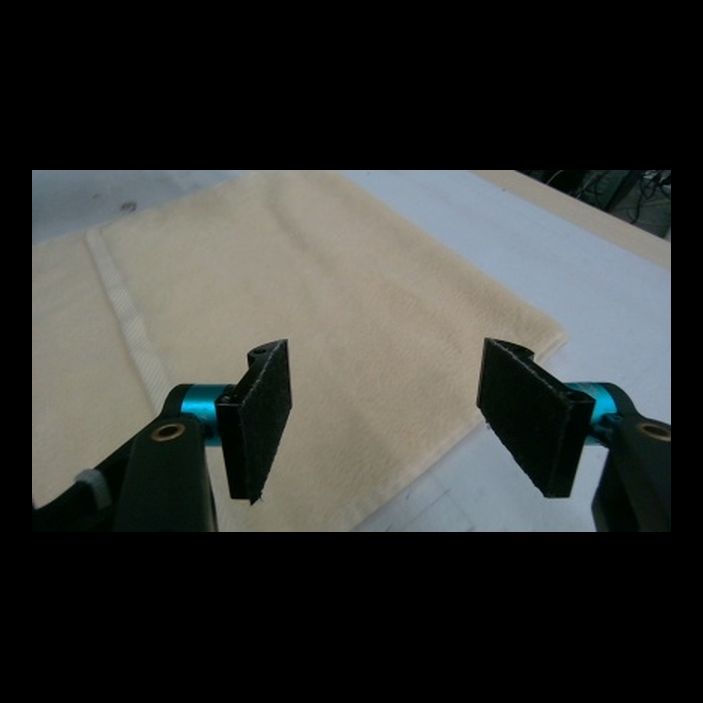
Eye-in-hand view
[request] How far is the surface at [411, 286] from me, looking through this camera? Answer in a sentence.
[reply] I'd say 258 mm.
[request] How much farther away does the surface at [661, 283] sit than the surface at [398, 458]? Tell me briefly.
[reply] Something like 72 mm.
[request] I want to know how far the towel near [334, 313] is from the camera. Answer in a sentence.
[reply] I'd estimate 244 mm.
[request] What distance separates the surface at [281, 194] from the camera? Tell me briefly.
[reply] Close to 351 mm.
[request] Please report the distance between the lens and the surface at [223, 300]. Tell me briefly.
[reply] Roughly 257 mm from the viewpoint.
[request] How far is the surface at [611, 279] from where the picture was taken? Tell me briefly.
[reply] 256 mm, roughly.
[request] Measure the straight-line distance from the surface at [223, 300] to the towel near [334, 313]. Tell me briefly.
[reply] Just about 89 mm.
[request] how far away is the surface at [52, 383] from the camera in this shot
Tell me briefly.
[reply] Maybe 217 mm.
